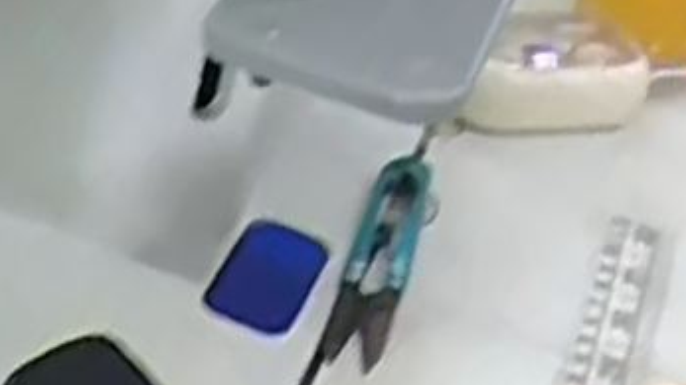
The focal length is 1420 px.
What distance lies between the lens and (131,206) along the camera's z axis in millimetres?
418

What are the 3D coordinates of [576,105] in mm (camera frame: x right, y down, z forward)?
(86, -32, 529)

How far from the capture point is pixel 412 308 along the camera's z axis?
430 mm

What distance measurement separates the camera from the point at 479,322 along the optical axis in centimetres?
43.5

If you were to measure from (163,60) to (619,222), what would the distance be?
0.182m

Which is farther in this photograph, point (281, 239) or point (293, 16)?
point (281, 239)

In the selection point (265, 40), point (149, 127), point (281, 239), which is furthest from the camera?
point (281, 239)

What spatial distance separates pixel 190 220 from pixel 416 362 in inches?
3.23

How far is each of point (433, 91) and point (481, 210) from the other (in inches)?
4.97

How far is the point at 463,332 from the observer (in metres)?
0.429

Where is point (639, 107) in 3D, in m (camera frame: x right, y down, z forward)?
(0.111, -0.032, 0.540)

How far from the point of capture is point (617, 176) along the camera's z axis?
51.7 cm

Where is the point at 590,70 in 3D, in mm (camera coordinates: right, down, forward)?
(89, -44, 522)

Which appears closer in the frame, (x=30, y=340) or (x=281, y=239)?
(x=30, y=340)

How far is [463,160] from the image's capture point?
1.648 feet

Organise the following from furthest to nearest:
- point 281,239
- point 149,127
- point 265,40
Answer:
point 281,239 → point 149,127 → point 265,40

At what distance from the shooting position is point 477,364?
1.378 feet

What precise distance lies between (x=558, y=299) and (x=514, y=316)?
19 millimetres

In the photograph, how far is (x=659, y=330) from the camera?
0.441 metres

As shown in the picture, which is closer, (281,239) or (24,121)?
(24,121)

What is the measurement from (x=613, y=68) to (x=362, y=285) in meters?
0.146

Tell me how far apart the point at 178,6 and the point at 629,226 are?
190 mm

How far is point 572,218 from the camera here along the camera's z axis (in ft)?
1.607
